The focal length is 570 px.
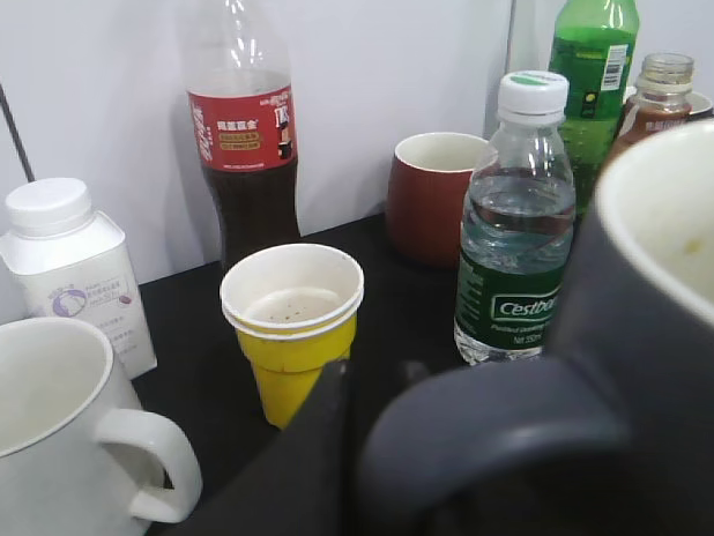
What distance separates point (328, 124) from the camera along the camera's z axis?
16.84 inches

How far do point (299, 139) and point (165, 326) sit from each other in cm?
16.5

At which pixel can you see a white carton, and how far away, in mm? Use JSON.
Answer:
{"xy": [72, 272], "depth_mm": 285}

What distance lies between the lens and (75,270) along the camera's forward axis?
0.29m

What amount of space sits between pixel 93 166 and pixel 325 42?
6.99 inches

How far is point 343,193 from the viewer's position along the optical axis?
463 millimetres

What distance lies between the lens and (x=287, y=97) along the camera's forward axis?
31.5 cm

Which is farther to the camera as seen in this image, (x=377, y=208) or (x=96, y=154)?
(x=377, y=208)

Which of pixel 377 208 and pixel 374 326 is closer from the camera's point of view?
pixel 374 326

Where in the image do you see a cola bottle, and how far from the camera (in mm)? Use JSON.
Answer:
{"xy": [243, 144], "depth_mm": 311}

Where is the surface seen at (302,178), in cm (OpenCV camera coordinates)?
(-4.2, -6.9, 43.8)

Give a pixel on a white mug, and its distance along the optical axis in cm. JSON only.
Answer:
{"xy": [60, 445], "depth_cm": 20.6}

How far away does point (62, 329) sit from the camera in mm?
255

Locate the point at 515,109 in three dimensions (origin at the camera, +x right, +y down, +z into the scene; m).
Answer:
(0.072, -0.072, 0.258)

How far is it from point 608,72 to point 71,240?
362 mm

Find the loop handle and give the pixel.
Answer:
(476,437)

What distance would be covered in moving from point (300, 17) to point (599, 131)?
0.23 m

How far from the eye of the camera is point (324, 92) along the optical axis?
41.5 centimetres

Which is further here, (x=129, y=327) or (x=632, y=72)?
(x=632, y=72)

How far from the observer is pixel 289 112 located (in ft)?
1.05

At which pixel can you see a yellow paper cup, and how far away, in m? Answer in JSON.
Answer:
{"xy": [294, 328], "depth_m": 0.249}

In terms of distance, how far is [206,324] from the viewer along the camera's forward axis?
0.37 metres
